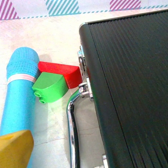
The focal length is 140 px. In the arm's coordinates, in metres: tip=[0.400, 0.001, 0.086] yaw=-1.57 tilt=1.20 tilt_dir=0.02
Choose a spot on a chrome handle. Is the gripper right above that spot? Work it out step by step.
Chrome handle: pixel (71, 130)
Going straight down, the gripper lands at: (104, 143)
Offset right in the picture ≈ -0.040 m
Offset up in the picture ≈ 0.034 m
Picture right, in the arm's axes = (cos(yaw), sin(yaw)) = (cos(-1.57), sin(-1.57)) = (0.001, -1.000)
Picture up, in the arm's axes = (-sin(yaw), cos(yaw)) = (1.000, 0.001)
Move = offset right × picture right + offset up × picture up = -0.040 × (0.001, -1.000) + 0.034 × (1.000, 0.001) = (0.034, 0.040) m
New position = tip + move = (0.400, 0.001) + (0.034, 0.040) = (0.434, 0.041) m
Length of the move = √(0.034² + 0.040²) = 0.052 m
Lined up (within 0.02 m)? 0.052 ≥ 0.02, so no
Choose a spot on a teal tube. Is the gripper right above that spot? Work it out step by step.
Teal tube: pixel (18, 94)
Going straight down, the gripper lands at: (104, 143)
Offset right in the picture ≈ -0.103 m
Offset up in the picture ≈ 0.067 m
Picture right, in the arm's axes = (cos(yaw), sin(yaw)) = (cos(-1.57), sin(-1.57)) = (0.001, -1.000)
Picture up, in the arm's axes = (-sin(yaw), cos(yaw)) = (1.000, 0.001)
Move = offset right × picture right + offset up × picture up = -0.103 × (0.001, -1.000) + 0.067 × (1.000, 0.001) = (0.067, 0.103) m
New position = tip + move = (0.400, 0.001) + (0.067, 0.103) = (0.467, 0.104) m
Length of the move = √(0.067² + 0.103²) = 0.123 m
Lined up (within 0.02 m)? 0.123 ≥ 0.02, so no
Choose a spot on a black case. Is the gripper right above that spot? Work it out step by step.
Black case: pixel (150, 68)
Going straight down, the gripper lands at: (104, 143)
Offset right in the picture ≈ 0.047 m
Offset up in the picture ≈ 0.071 m
Picture right, in the arm's axes = (cos(yaw), sin(yaw)) = (cos(-1.57), sin(-1.57)) = (0.001, -1.000)
Picture up, in the arm's axes = (-sin(yaw), cos(yaw)) = (1.000, 0.001)
Move = offset right × picture right + offset up × picture up = 0.047 × (0.001, -1.000) + 0.071 × (1.000, 0.001) = (0.071, -0.047) m
New position = tip + move = (0.400, 0.001) + (0.071, -0.047) = (0.471, -0.046) m
Length of the move = √(0.071² + (-0.047)²) = 0.085 m
Lined up (within 0.02 m)? 0.085 ≥ 0.02, so no
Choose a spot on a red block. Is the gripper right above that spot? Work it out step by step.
Red block: pixel (61, 72)
Going straight down, the gripper lands at: (104, 143)
Offset right in the picture ≈ -0.059 m
Offset up in the picture ≈ 0.106 m
Picture right, in the arm's axes = (cos(yaw), sin(yaw)) = (cos(-1.57), sin(-1.57)) = (0.001, -1.000)
Picture up, in the arm's axes = (-sin(yaw), cos(yaw)) = (1.000, 0.001)
Move = offset right × picture right + offset up × picture up = -0.059 × (0.001, -1.000) + 0.106 × (1.000, 0.001) = (0.106, 0.059) m
New position = tip + move = (0.400, 0.001) + (0.106, 0.059) = (0.506, 0.060) m
Length of the move = √(0.106² + 0.059²) = 0.121 m
Lined up (within 0.02 m)? 0.121 ≥ 0.02, so no
